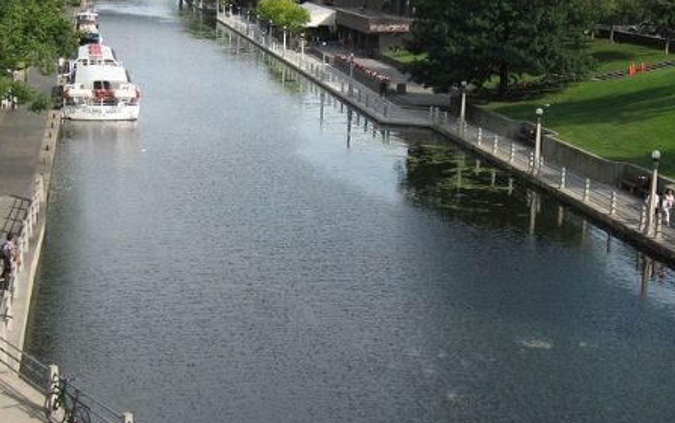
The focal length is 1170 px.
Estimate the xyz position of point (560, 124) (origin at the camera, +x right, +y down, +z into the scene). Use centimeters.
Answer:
(1125, -438, 5923)

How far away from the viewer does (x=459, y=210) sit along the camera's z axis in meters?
44.4

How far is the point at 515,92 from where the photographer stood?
69.3 meters

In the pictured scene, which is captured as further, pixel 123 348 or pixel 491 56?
pixel 491 56

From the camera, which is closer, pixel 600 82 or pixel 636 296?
pixel 636 296

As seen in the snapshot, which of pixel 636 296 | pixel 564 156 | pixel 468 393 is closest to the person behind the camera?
pixel 468 393

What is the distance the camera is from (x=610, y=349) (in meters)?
28.6

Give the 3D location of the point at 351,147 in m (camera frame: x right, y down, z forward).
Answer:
(0.68, -3.24, 58.96)

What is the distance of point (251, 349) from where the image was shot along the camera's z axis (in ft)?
89.4

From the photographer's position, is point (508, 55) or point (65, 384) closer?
point (65, 384)

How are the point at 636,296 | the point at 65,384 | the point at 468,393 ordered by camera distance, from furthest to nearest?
the point at 636,296 > the point at 468,393 > the point at 65,384

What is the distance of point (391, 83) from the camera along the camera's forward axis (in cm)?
7894

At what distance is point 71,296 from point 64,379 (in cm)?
1052

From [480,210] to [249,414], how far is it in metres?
22.8

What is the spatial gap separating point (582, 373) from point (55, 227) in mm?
19556

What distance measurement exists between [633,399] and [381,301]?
838 centimetres

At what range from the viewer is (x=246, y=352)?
88.7 ft

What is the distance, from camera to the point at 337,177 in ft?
165

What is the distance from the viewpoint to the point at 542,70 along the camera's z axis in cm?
6515

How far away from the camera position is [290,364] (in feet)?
86.5

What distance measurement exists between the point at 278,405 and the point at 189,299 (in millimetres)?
7825

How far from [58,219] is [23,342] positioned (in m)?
13.8

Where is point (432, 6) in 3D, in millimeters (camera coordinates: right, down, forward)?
(5519, -11877, 67931)
